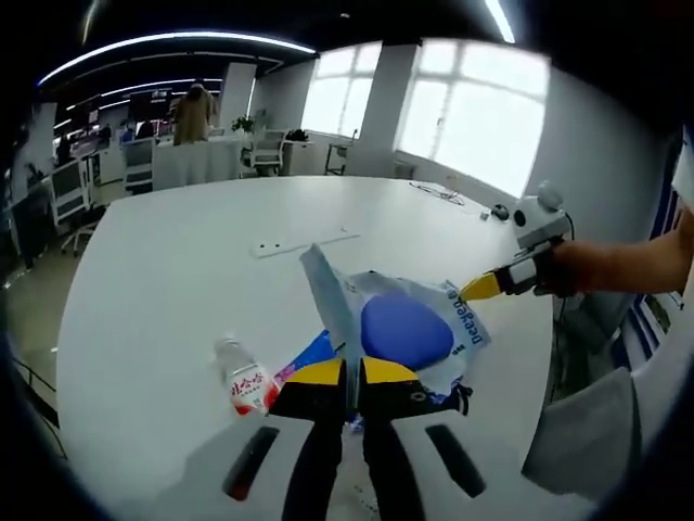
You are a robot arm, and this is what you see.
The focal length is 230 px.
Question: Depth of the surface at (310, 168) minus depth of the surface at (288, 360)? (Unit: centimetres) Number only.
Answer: 304.0

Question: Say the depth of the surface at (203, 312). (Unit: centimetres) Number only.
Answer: 27.8

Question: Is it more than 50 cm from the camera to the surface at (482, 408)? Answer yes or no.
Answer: no

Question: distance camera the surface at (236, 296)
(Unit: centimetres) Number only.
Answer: 32.4

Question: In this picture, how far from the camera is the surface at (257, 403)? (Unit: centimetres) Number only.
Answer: 15.3

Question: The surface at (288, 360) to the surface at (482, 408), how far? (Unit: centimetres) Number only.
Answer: 27.2

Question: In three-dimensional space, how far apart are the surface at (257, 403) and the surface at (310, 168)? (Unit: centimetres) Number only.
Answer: 353.2

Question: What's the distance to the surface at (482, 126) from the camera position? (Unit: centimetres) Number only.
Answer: 189.6

